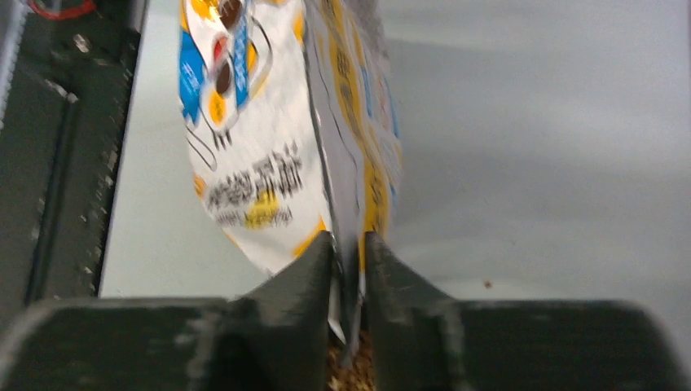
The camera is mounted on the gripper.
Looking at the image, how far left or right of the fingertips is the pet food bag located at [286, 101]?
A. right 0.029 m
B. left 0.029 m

B

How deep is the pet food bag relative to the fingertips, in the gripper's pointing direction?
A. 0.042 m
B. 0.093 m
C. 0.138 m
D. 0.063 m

D

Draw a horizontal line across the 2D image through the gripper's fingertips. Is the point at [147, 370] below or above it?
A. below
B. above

A

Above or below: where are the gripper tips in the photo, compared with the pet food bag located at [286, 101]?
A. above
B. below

B

